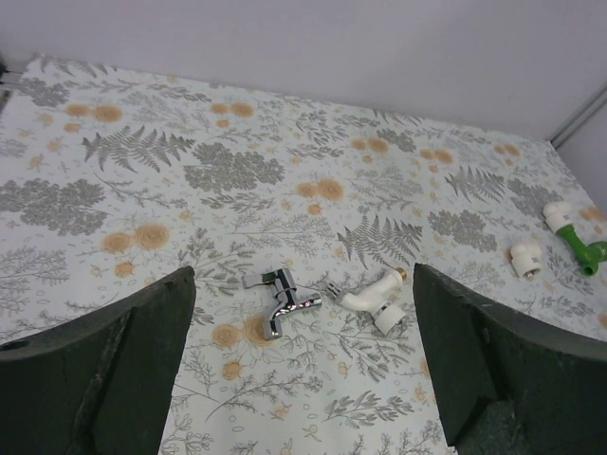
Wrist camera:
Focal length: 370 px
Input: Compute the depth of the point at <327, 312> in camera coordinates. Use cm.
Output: 47.3 centimeters.
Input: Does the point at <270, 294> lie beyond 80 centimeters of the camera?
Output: Nope.
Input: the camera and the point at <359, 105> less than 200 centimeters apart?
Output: Yep.
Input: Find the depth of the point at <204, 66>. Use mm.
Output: 659 millimeters.
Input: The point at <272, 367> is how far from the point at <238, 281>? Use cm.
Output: 11.3 centimeters.
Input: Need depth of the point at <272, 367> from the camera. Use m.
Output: 0.415 meters.
